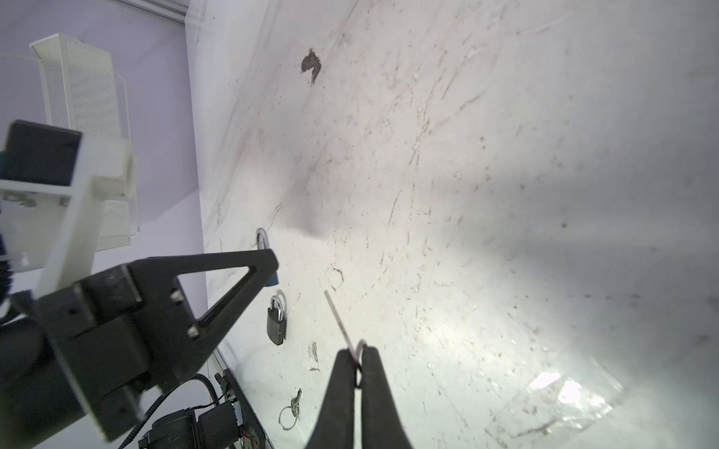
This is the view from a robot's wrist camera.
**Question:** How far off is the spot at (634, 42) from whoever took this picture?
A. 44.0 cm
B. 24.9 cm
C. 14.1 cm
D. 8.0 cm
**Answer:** D. 8.0 cm

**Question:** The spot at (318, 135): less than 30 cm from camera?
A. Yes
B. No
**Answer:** A. Yes

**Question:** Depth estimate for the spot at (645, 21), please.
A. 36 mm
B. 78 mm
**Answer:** B. 78 mm

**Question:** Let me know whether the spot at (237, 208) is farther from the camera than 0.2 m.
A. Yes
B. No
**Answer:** A. Yes

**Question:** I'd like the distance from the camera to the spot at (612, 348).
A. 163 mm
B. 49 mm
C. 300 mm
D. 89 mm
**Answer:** D. 89 mm

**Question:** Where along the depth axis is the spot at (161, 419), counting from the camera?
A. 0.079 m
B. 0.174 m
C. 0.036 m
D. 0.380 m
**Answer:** D. 0.380 m

